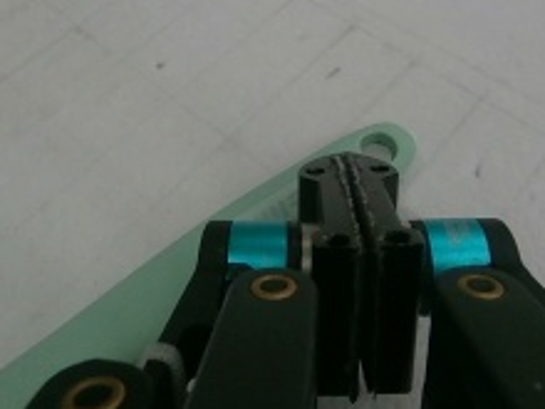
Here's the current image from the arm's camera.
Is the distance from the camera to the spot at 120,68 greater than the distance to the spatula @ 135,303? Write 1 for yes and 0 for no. 1
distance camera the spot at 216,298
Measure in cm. 7.8 cm
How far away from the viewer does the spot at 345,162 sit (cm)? 9.9 cm
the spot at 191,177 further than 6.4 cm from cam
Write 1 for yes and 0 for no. 1
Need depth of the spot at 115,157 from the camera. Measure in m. 0.127 m
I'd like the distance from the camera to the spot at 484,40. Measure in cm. 13.7 cm
